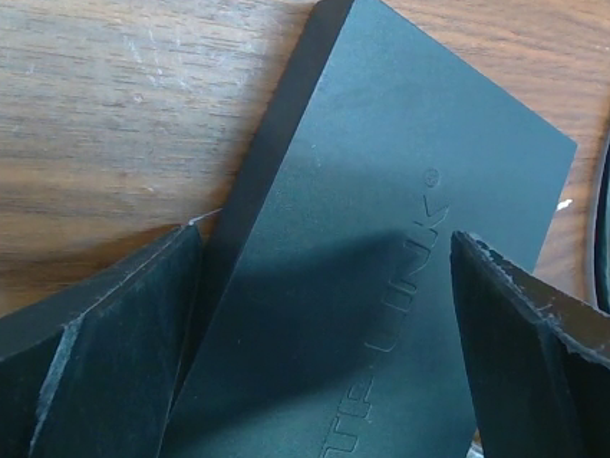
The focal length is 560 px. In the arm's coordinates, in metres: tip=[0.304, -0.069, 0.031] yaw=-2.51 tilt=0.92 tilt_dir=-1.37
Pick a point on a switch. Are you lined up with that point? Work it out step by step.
Switch: pixel (388, 233)
Spot straight below the gripper: (324, 241)
Gap right in the image ≈ 0.015 m
Gap up in the image ≈ 0.002 m
Image right, in the arm's axes = (cos(yaw), sin(yaw)) = (cos(-2.51), sin(-2.51)) = (-0.807, -0.590)
Image up, in the arm's axes = (-sin(yaw), cos(yaw)) = (0.590, -0.807)
Move = gap right × image right + gap up × image up = 0.015 × (-0.807, -0.590) + 0.002 × (0.590, -0.807) = (-0.011, -0.010) m
Goal = tip + move = (0.304, -0.069) + (-0.011, -0.010) = (0.293, -0.079) m
Distance to move = √((-0.011)² + (-0.010)²) = 0.015 m
Lined up (within 0.02 m)? 0.015 < 0.02, so yes
